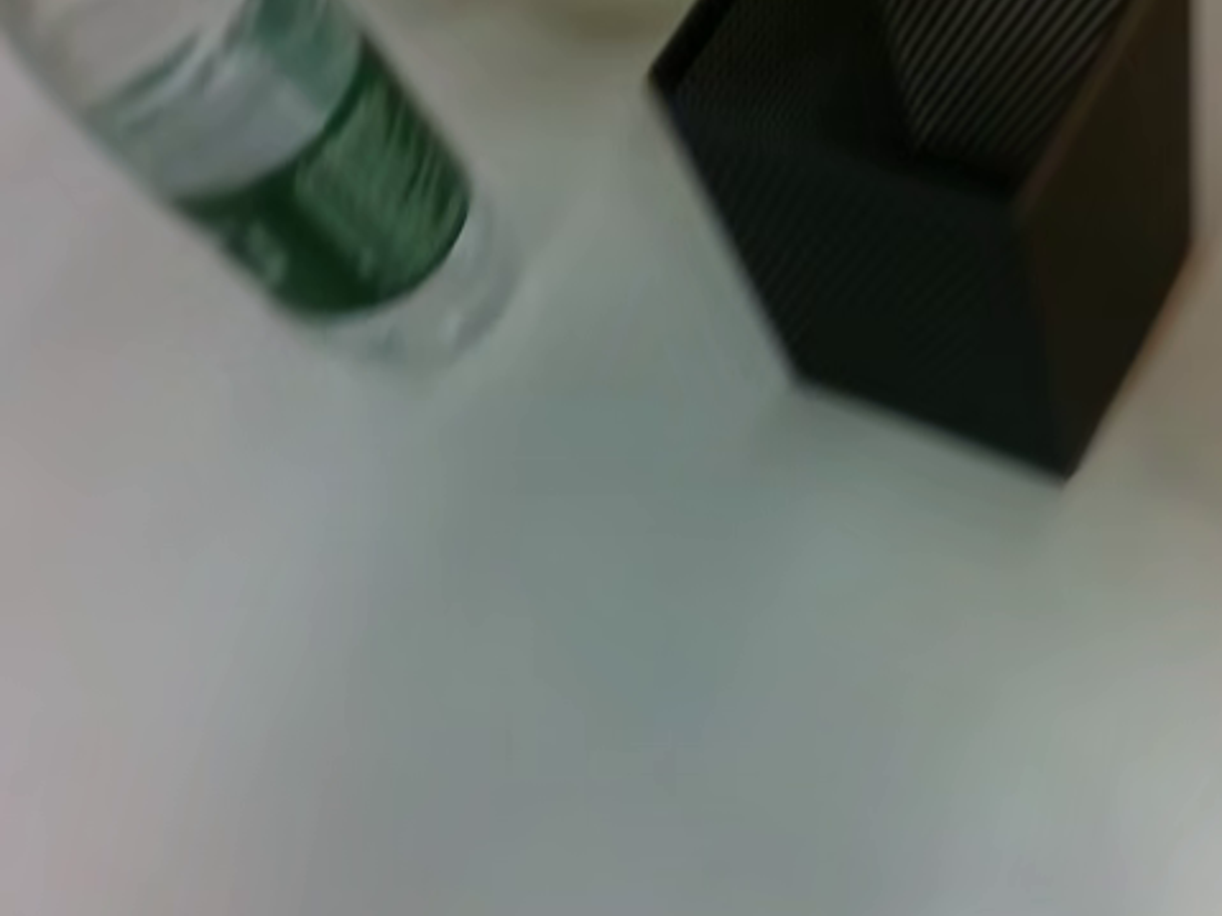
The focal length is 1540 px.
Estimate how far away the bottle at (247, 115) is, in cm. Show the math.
Real size ~ 5.5 cm
Edge pixels: (163, 200), (350, 12)
Size in the image = sqrt((350 - 163)**2 + (200 - 12)**2) = 265 px
Depth = focal length * real size / size in the image = 1540 * 5.5 / 265 = 32.0 cm
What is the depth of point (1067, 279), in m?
0.280
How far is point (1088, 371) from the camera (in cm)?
31.3
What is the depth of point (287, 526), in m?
0.378
